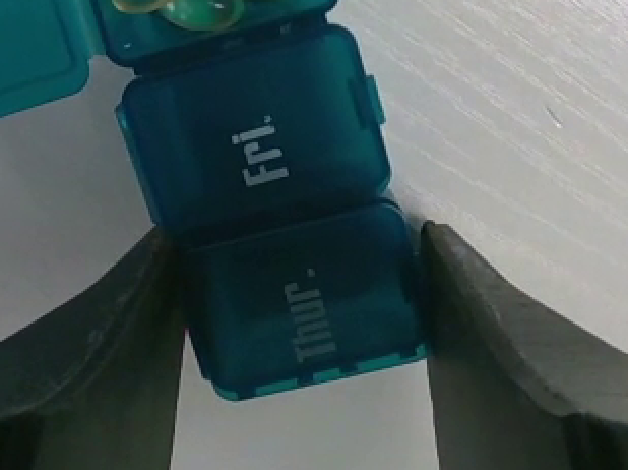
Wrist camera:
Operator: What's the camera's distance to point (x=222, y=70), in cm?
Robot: 11.8 cm, roughly.
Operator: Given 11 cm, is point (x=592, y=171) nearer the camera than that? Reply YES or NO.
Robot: NO.
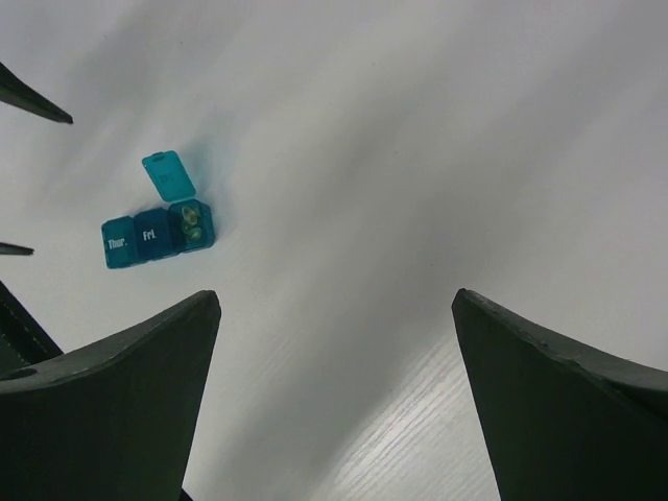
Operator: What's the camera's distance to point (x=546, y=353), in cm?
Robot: 8.8 cm, roughly.
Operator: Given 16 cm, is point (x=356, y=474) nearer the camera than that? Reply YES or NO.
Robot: NO.
